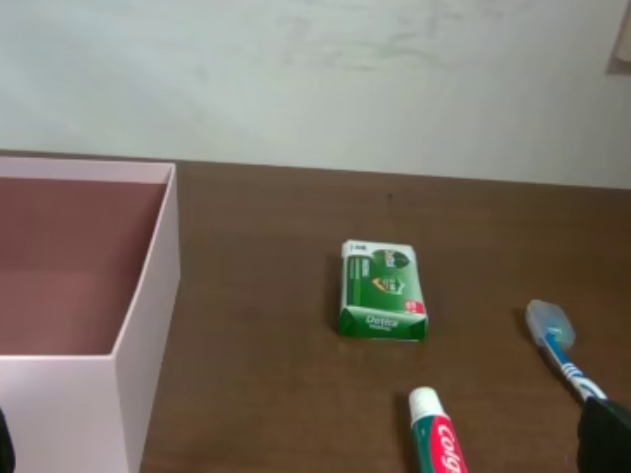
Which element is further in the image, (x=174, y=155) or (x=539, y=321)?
(x=174, y=155)

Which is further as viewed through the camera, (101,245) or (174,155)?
(174,155)

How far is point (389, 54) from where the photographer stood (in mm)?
575

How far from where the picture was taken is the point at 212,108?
1.947 feet

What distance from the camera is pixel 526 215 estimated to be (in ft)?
1.878

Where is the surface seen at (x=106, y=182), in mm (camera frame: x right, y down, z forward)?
(-141, -36, 371)

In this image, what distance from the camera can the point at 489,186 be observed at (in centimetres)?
62.6

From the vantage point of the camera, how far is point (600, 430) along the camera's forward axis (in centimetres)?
9.1

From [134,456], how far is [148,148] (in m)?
0.422

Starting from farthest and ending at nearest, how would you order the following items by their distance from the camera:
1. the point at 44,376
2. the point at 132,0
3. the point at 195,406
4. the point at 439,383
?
the point at 132,0 → the point at 439,383 → the point at 195,406 → the point at 44,376

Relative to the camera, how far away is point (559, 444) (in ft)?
1.044

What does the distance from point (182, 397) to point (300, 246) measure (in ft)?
0.623

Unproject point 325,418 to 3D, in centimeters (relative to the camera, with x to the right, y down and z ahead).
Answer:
(0.5, 10.2, 31.7)

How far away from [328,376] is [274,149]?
0.332m

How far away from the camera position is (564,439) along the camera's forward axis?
322mm

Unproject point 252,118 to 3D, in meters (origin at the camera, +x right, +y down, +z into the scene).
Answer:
(-0.069, -0.127, 0.601)

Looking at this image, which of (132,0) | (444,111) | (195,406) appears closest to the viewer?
(195,406)

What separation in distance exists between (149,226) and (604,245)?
16.01 inches

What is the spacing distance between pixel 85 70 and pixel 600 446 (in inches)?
23.29

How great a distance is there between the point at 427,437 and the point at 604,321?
0.210 metres

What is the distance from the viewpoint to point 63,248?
15.74 inches

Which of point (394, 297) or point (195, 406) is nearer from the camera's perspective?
point (195, 406)

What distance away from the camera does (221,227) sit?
495mm
